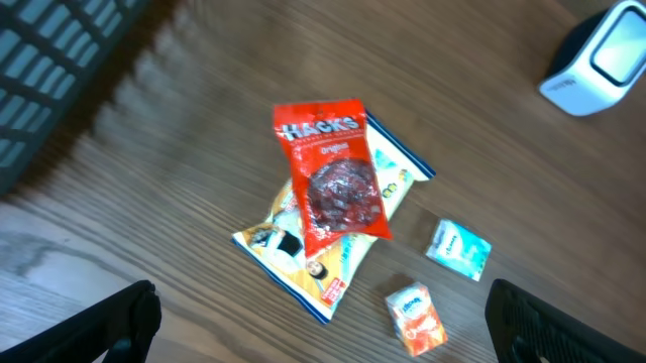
Question: What's the depth to the red packet at <328, 171>, in m? Use a full sentence.
Answer: The red packet at <328, 171> lies at roughly 0.341 m from the camera.

Question: How much reach is still needed along the approach axis to get level with the larger pale packet at <303, 257>, in m? Use a full sentence.
Answer: In the pointing direction, the distance still to close between the jaws and the larger pale packet at <303, 257> is 0.201 m.

Question: hmm, the larger pale packet at <303, 257>... left of my hand or right? Use a full sentence.
Answer: The larger pale packet at <303, 257> is positioned to the gripper's left.

Question: For this frame, decide whether the end effector is aligned with the red packet at <328, 171> to within 0.044 m.
Answer: No.

